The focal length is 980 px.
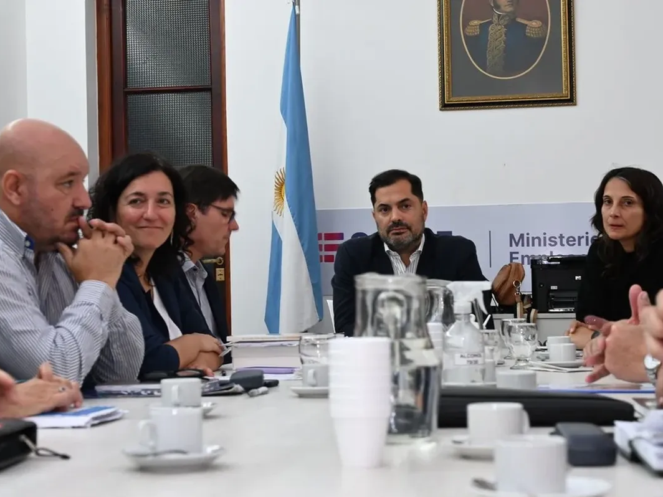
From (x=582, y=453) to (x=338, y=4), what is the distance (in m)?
4.99

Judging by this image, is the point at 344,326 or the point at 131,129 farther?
the point at 131,129

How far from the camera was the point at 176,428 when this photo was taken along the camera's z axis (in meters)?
1.26

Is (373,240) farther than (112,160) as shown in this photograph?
No

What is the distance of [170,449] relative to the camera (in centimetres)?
126

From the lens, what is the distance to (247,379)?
221cm

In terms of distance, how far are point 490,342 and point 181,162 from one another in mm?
3956

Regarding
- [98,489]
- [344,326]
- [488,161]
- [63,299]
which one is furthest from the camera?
[488,161]

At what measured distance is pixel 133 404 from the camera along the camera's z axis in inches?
80.1

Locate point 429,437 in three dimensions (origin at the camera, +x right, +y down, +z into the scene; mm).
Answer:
(134, 260, 1359)

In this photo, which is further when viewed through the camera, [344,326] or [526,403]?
[344,326]

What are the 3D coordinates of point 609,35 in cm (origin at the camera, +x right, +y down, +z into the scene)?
(160, -123, 575)

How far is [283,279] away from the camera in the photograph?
5.60 metres

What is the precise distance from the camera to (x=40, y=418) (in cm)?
170

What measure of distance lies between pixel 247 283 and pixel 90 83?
5.29 feet

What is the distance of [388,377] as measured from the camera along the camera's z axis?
1198 millimetres

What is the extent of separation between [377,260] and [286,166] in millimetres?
957

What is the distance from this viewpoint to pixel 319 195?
588 cm

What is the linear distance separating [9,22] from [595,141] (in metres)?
3.58

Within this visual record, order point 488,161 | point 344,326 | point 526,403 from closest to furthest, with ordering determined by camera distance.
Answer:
1. point 526,403
2. point 344,326
3. point 488,161

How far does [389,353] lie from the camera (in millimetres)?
1201

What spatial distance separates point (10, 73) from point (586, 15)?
3.47 metres

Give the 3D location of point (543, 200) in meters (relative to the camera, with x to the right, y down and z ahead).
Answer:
(1.22, -0.28, 5.74)
